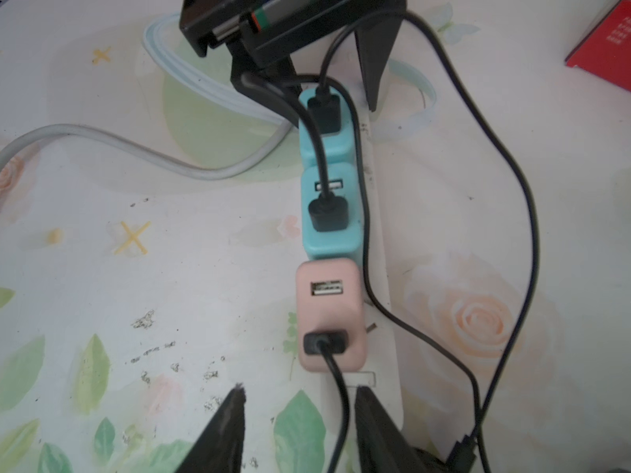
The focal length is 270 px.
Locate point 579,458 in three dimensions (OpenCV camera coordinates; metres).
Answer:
(0.142, 0.112, 0.147)

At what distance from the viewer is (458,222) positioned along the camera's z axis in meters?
0.19

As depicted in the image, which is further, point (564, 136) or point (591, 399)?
point (564, 136)

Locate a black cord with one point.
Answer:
[339,384]

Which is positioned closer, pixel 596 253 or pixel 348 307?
pixel 348 307

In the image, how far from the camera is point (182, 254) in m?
0.18

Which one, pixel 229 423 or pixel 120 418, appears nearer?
pixel 229 423

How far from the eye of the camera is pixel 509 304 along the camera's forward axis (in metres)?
0.17

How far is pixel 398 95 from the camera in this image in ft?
0.72

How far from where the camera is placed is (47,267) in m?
0.18

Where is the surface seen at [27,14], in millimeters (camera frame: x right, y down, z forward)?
(-302, -217, 268)

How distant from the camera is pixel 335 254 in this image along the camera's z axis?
0.12m

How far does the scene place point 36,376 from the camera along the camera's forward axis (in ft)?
0.52

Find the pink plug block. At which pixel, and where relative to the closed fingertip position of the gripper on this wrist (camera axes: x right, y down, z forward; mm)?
(327,311), offset (10, -25, 15)

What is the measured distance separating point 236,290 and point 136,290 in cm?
7.1

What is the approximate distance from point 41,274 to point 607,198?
1.316ft

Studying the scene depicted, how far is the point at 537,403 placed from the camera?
0.15 metres

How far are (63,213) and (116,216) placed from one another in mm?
45

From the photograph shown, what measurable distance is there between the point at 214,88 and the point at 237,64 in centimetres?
10.9
